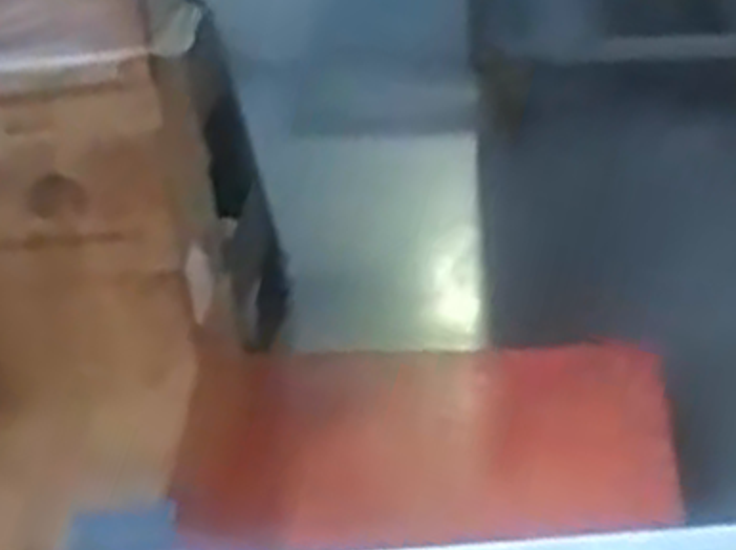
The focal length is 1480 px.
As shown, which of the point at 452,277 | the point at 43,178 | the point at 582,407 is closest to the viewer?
the point at 43,178

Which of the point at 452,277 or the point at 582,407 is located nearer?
the point at 582,407

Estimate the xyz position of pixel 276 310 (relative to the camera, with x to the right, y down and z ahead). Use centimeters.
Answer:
(-16.5, 6.4, 268.4)

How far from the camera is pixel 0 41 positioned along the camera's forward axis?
1580mm

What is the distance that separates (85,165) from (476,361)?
76.8cm

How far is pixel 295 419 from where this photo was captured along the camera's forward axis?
2211 mm

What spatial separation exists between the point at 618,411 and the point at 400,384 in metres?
0.327

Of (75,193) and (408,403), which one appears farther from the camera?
(408,403)

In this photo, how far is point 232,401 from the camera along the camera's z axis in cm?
223.7

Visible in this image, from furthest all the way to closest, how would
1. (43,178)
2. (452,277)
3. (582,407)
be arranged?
(452,277) > (582,407) > (43,178)

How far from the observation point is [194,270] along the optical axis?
6.018 feet

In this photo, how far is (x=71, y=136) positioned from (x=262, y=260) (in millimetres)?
1048

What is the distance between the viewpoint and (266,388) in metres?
2.231

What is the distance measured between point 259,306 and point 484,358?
573 mm

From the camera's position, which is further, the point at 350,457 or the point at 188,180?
the point at 350,457

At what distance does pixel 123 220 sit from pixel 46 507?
42.3cm

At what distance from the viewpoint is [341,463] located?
217.3 cm

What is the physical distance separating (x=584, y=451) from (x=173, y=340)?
613 millimetres

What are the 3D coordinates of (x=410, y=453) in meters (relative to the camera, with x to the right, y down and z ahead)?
(0.061, 0.260, 2.142)

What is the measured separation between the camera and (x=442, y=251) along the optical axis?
2.965 m

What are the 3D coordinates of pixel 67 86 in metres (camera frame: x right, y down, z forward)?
(-0.318, -0.200, 1.596)

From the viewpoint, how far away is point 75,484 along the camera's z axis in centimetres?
183.8

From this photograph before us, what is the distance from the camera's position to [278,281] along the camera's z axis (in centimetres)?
267.9
